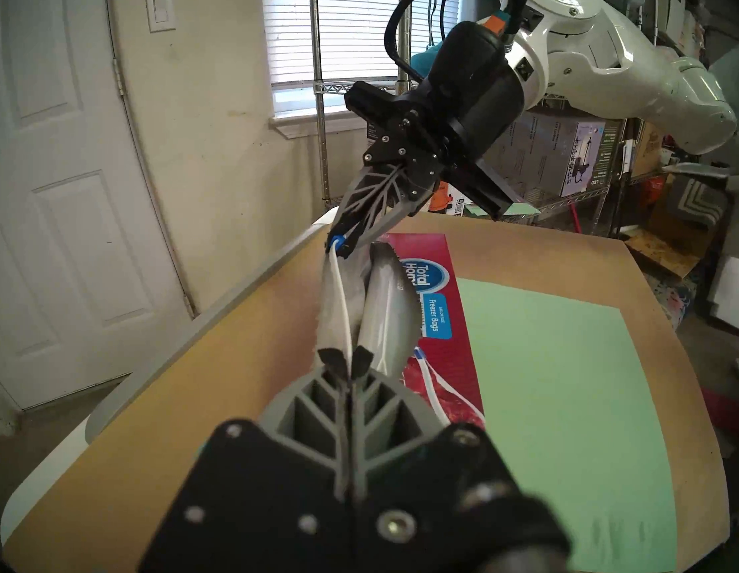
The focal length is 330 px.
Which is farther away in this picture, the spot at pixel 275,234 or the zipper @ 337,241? the spot at pixel 275,234
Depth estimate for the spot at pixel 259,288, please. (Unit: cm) approx. 36.6 centimeters
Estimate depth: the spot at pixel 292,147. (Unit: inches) approx. 41.5 inches
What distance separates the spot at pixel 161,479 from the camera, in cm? approx. 18.2 centimeters
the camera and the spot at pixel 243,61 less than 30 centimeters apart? no
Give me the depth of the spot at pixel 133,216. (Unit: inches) approx. 36.1 inches
